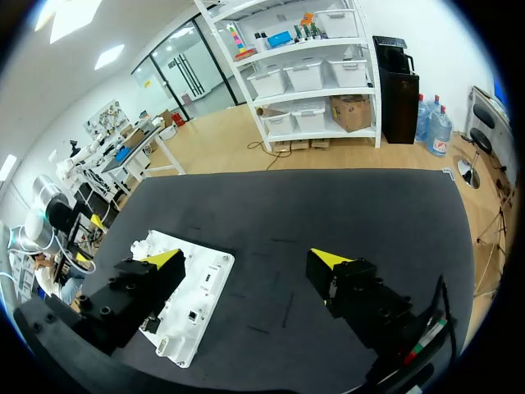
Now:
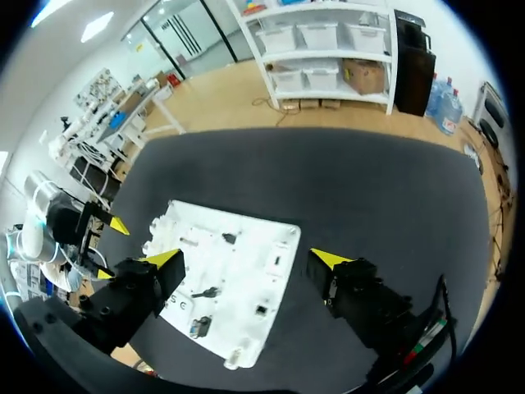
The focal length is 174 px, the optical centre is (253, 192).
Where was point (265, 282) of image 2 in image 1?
[202, 296]
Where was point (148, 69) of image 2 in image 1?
[155, 106]
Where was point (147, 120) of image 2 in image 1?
[151, 157]
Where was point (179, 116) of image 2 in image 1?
[180, 157]
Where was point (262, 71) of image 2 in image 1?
[254, 116]
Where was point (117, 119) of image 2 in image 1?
[122, 153]
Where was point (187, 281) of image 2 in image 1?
hidden
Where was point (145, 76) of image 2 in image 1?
[152, 113]
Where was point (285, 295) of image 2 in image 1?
[216, 309]
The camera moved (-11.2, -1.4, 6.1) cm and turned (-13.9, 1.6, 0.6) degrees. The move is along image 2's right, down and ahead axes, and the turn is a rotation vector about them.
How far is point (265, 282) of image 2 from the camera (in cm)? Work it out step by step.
In image 1: (202, 296)
Lens distortion: too large to triangulate
Estimated depth ≈ 22.8 cm
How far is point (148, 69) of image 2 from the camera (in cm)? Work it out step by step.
In image 1: (155, 106)
Lens distortion: too large to triangulate
Estimated depth ≈ 265.7 cm
